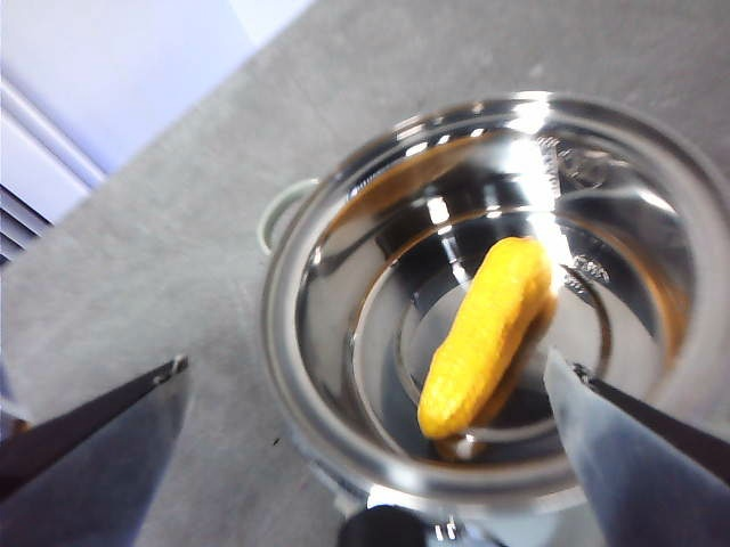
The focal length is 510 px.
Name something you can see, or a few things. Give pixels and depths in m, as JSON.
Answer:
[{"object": "yellow corn", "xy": [485, 335], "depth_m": 0.280}]

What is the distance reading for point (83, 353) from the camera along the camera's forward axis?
0.517m

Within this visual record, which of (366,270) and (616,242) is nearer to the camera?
(616,242)

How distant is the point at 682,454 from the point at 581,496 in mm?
113

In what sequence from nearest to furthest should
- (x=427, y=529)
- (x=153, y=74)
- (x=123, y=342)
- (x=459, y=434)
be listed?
(x=427, y=529) < (x=459, y=434) < (x=123, y=342) < (x=153, y=74)

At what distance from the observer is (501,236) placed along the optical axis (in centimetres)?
35.5

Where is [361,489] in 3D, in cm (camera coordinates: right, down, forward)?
(-0.6, 9.5, 22.4)

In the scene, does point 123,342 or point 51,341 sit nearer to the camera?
point 123,342

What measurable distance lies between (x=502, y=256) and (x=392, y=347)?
0.334 feet

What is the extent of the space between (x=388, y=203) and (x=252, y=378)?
0.642 feet

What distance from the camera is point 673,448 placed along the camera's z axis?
88 millimetres

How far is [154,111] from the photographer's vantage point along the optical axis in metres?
1.298

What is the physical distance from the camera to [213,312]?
0.490m

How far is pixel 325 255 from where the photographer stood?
32.8cm

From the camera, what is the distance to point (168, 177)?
65.1 cm

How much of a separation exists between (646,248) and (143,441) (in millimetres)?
268

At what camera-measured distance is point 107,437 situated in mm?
93

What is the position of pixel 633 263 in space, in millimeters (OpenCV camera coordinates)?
(149, -5, 297)
